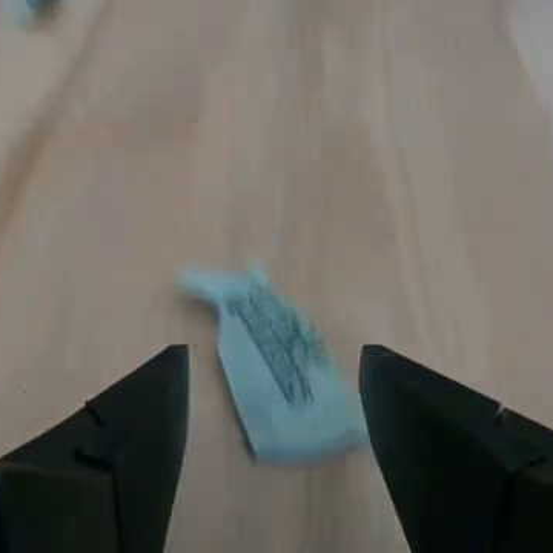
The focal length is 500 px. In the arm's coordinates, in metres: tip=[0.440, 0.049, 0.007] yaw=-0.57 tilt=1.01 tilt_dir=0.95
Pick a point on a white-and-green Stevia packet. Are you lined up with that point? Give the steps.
White-and-green Stevia packet: pixel (272, 369)
Where the gripper would land if it went straight down: (265, 386)
Offset right in the picture: about 0.002 m
Offset up in the picture: about 0.005 m
Picture right, in the arm's axes = (cos(yaw), sin(yaw)) = (cos(-0.57), sin(-0.57)) = (0.842, -0.540)
Picture up, in the arm's axes = (-sin(yaw), cos(yaw)) = (0.540, 0.842)
Move = offset right * picture right + offset up * picture up = 0.002 * (0.842, -0.540) + 0.005 * (0.540, 0.842) = (0.004, 0.003) m
Target = tip + move = (0.440, 0.049) + (0.004, 0.003) = (0.444, 0.052) m
Length of the move = sqrt(0.004^2 + 0.003^2) = 0.005 m
Lined up (within 0.02 m)? 0.005 < 0.02, so yes
